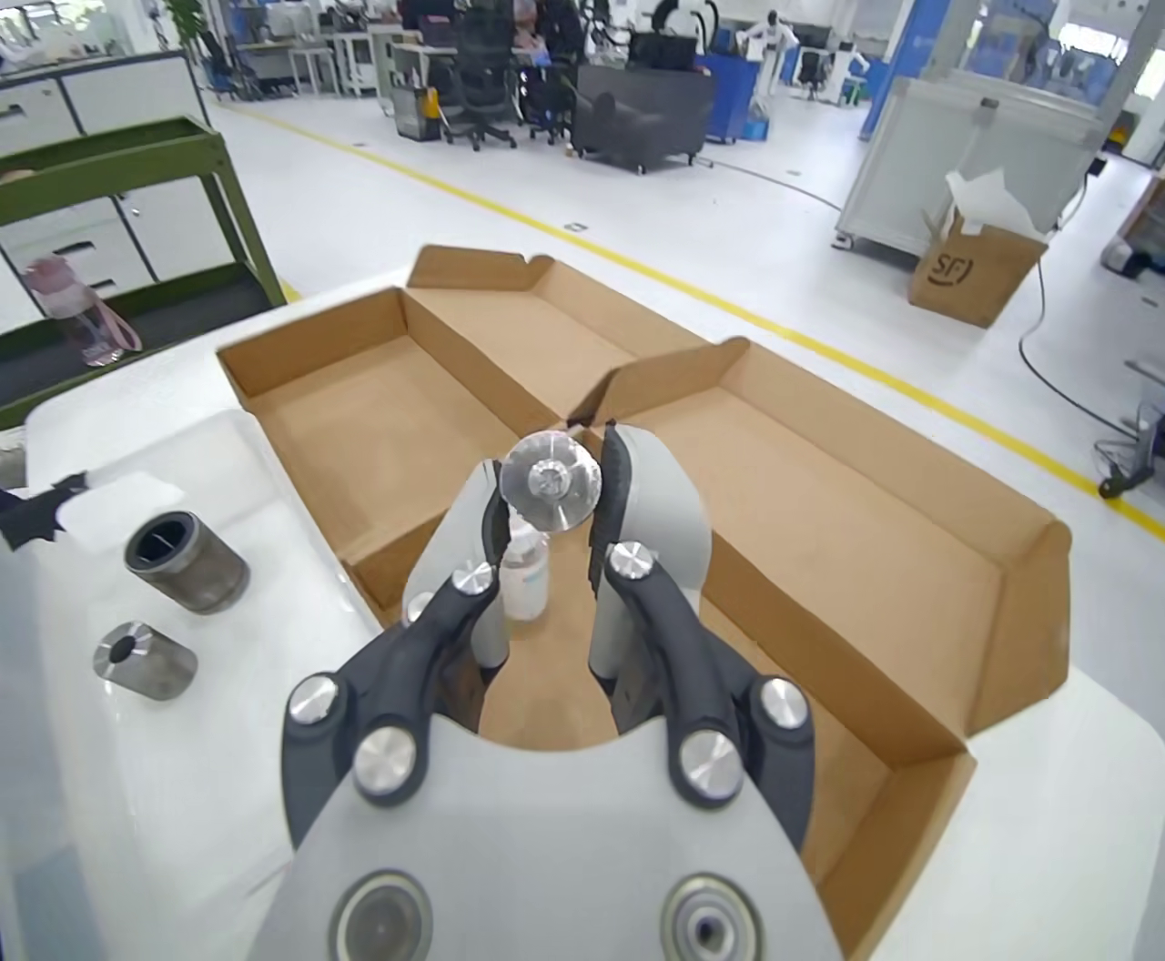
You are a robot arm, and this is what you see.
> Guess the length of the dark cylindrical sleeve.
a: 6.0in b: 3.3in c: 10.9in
b
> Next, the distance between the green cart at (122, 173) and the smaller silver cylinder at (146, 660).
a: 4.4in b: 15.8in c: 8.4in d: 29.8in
d
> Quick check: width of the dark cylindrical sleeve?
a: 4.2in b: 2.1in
b
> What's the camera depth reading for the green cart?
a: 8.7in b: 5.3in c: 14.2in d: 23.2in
d
